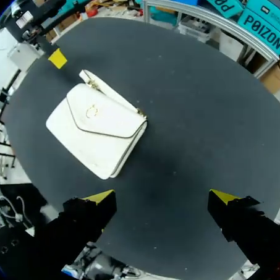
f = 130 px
> Next: pixel (221, 88) or the bag at (96, 137), which is closer to the camera?
the bag at (96, 137)
> Tell me how far into the scene pixel (114, 238) sits, measured from the camera. A rough figure will do.
roughly 24 centimeters
> Give me the depth of pixel (59, 158). A rough figure will do.
roughly 29 centimeters
